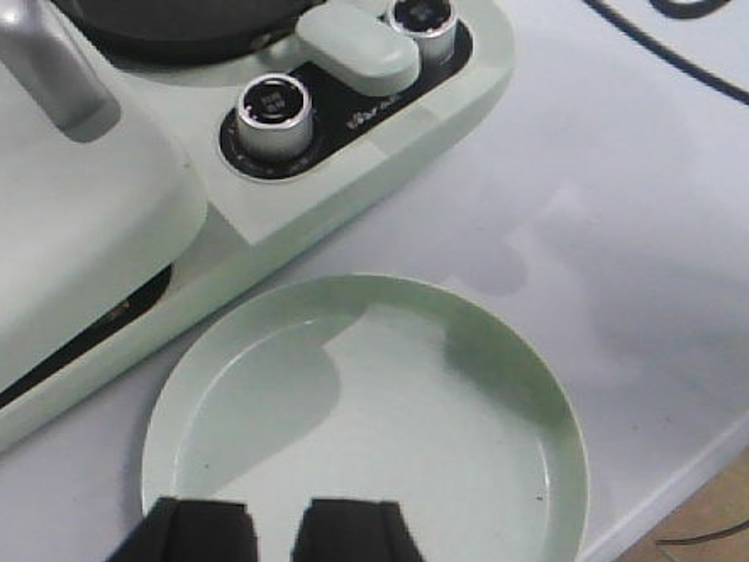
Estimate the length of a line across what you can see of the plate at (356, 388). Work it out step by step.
Real size ≈ 18.6 cm
Edges: (142, 497), (584, 449)
Apparent size = √((584 - 142)² + (497 - 449)²) = 445 px
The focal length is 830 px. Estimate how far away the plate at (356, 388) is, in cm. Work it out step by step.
Distance from the camera = focal length × real size / apparent size = 830 × 18.6 / 445 = 34.7 cm
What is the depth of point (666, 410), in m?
0.372
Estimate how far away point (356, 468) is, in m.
0.362
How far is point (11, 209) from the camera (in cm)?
30.0
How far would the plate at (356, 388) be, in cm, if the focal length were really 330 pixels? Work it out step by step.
Distance from the camera = focal length × real size / apparent size = 330 × 18.6 / 445 = 13.8 cm
